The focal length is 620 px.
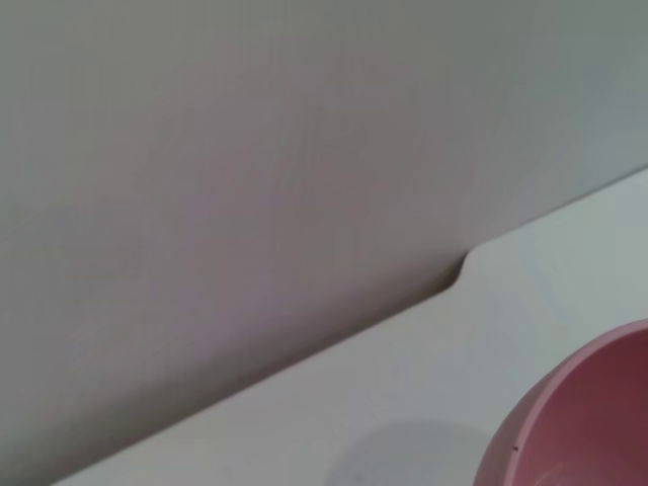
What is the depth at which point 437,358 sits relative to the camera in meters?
0.394

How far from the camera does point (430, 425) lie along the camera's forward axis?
0.355 metres

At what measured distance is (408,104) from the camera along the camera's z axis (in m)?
0.329

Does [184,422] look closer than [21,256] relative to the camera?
No

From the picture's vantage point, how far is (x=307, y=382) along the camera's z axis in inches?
14.59

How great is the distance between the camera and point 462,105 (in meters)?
0.358

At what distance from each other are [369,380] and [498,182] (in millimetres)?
173

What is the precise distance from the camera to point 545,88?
1.313ft

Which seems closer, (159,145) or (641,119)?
(159,145)

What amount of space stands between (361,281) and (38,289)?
0.212 metres

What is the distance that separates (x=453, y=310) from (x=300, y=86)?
0.217 m

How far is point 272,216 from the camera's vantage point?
1.050 ft

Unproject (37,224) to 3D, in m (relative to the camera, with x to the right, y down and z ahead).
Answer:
(-0.109, -0.008, 0.243)

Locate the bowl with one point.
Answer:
(593, 424)

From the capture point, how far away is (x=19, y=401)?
298 millimetres

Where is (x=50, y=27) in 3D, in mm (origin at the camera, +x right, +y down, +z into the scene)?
(-86, -71, 201)

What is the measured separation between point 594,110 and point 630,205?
130mm
